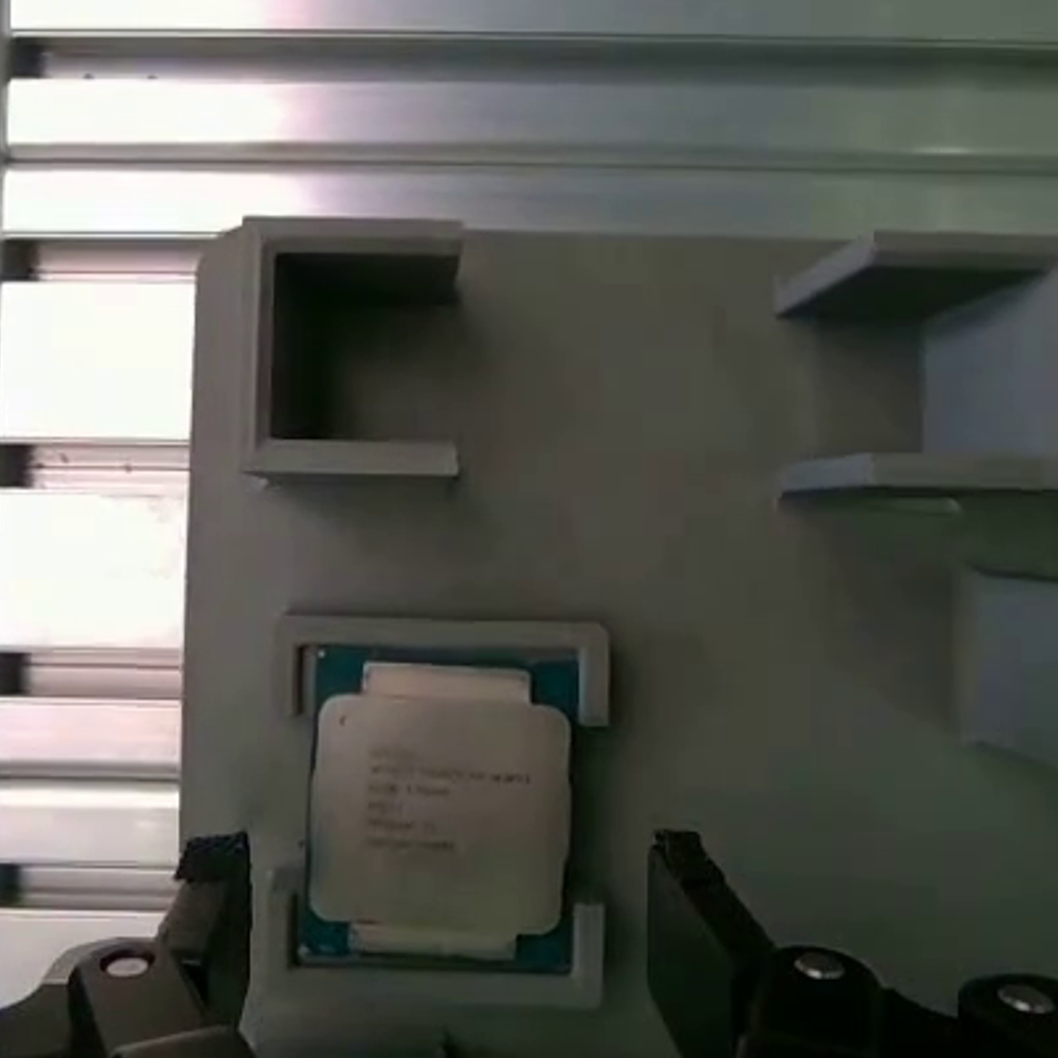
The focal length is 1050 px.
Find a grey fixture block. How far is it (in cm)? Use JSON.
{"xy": [988, 309], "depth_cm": 17.0}
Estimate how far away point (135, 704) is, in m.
0.198
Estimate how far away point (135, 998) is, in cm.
10.2
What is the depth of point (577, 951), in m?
0.176
